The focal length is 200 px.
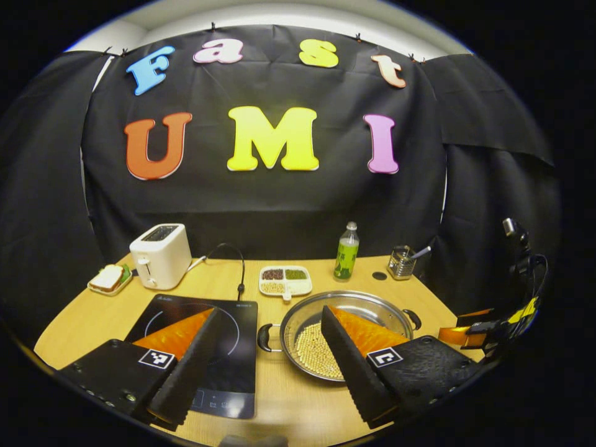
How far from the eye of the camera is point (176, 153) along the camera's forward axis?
0.589 meters

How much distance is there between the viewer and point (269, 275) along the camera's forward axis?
1.859 ft

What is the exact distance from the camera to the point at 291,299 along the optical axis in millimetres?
481

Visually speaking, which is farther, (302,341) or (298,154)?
(298,154)

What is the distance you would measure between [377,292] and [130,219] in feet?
3.107

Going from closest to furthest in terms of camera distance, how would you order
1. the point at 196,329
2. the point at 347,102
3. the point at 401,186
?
the point at 196,329, the point at 347,102, the point at 401,186

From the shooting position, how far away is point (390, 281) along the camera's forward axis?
55.0 centimetres

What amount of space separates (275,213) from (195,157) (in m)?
0.380

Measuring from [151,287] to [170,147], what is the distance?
56.0 cm

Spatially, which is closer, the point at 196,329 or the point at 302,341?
the point at 196,329

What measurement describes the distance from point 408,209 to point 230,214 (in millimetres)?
747

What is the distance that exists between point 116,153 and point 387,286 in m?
1.146

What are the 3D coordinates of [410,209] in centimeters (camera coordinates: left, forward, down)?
(-50.5, 79.0, -7.2)

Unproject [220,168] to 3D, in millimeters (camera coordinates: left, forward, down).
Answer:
(269, 642, -224)

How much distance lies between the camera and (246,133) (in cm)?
63.0

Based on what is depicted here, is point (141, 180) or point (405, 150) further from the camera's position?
point (405, 150)

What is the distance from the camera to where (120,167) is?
532mm

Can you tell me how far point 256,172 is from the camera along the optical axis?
66.9 centimetres

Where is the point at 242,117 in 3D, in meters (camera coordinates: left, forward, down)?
(0.189, 0.609, -0.445)

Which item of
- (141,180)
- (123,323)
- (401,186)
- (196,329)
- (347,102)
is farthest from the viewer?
(401,186)

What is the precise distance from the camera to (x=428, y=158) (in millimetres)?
724

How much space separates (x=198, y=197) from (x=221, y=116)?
36.0 centimetres

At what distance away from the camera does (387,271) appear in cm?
61.0
